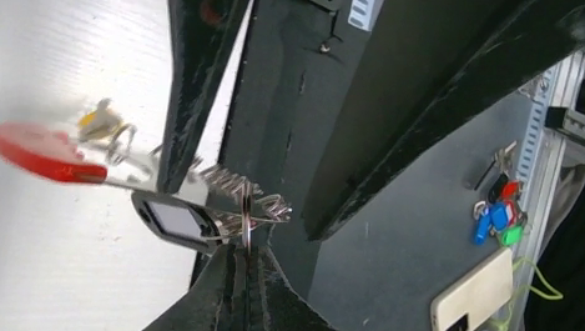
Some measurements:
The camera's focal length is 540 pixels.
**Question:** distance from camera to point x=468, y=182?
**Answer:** 66.7 centimetres

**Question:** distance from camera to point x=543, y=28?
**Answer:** 8.9 centimetres

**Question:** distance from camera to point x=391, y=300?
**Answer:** 60.5 centimetres

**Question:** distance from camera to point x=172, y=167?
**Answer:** 12.1 centimetres

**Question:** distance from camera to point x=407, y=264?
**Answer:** 61.3 centimetres

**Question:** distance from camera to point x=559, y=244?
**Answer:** 96.0 centimetres

